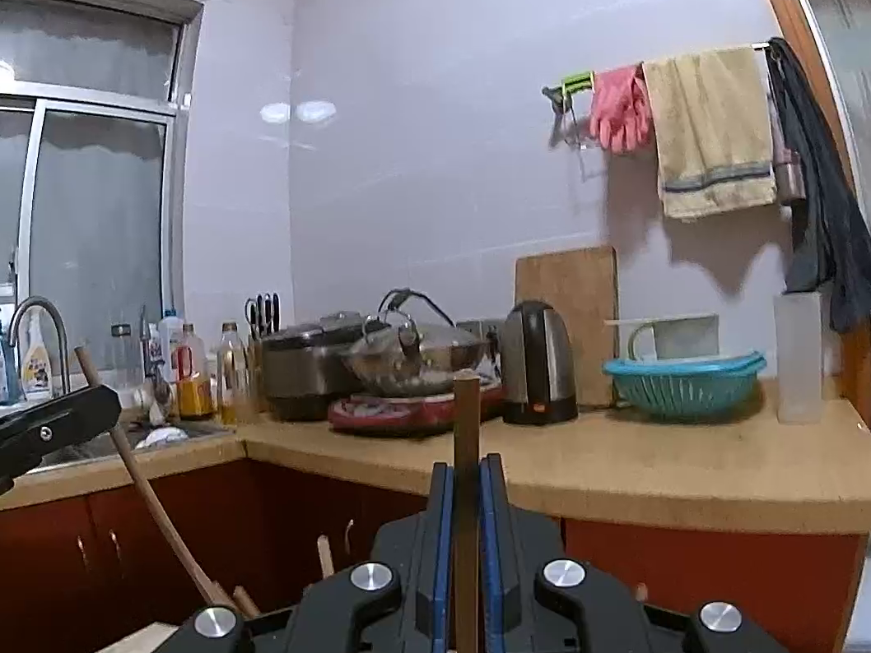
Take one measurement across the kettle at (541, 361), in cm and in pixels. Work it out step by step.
Physical size ~ 13.5 cm
Opposite edges: (502, 363), (573, 360)
Size in pixels = sqrt((573 - 502)**2 + (363 - 360)**2) = 71 px
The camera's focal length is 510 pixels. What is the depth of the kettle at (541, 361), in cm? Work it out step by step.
Distance from the camera = focal length * physical size / size in pixels = 510 * 13.5 / 71 = 97.0 cm
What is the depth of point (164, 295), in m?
1.502
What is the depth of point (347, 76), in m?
1.567
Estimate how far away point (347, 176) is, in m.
1.580
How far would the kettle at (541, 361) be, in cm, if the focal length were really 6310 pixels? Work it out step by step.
Distance from the camera = focal length * physical size / size in pixels = 6310 * 13.5 / 71 = 1199.8 cm
